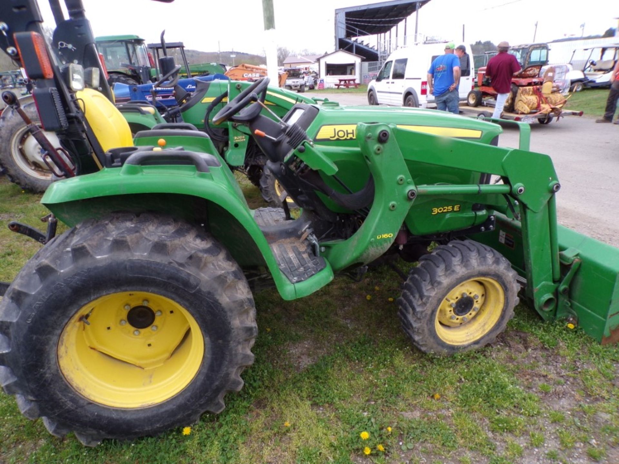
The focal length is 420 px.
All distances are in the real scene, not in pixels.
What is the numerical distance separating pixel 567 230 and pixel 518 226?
39cm

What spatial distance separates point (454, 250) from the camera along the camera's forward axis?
253 cm

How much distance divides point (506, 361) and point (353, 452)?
119 cm

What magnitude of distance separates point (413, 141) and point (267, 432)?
1.70 meters

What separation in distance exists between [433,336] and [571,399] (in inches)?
30.5

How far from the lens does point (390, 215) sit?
231cm

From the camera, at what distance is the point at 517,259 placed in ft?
9.95

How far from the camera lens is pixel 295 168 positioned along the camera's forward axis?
94.1 inches

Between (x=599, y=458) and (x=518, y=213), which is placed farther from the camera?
(x=518, y=213)

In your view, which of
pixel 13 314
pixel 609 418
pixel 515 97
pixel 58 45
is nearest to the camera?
pixel 13 314

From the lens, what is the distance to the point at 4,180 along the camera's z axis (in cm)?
708

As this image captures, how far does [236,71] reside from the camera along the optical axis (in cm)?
1844

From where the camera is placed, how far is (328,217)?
2783mm

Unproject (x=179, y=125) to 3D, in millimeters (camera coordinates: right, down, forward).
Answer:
(-998, -816, 3232)

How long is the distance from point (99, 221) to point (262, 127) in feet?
3.34

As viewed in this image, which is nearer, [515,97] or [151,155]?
[151,155]

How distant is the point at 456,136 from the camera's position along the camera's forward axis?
269cm

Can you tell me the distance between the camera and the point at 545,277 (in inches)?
106

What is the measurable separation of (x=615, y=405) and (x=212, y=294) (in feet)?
7.17

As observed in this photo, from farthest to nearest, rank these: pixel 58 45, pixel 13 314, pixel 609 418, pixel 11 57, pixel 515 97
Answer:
pixel 515 97
pixel 58 45
pixel 11 57
pixel 609 418
pixel 13 314

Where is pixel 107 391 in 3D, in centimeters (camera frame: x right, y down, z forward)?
(-96, 75, 200)

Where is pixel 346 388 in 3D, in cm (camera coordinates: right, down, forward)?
(21, 89, 241)
